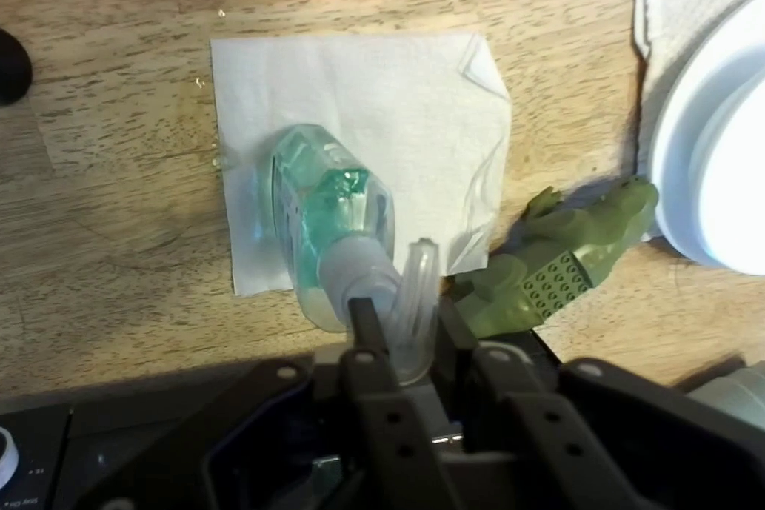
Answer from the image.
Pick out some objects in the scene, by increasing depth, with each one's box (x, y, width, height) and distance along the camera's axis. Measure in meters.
- clear pump bottle: [272, 124, 166, 259], 0.202 m
- green crocodile toy: [450, 177, 208, 161], 0.299 m
- white cloth: [634, 0, 111, 175], 0.303 m
- white cloth: [212, 33, 299, 262], 0.304 m

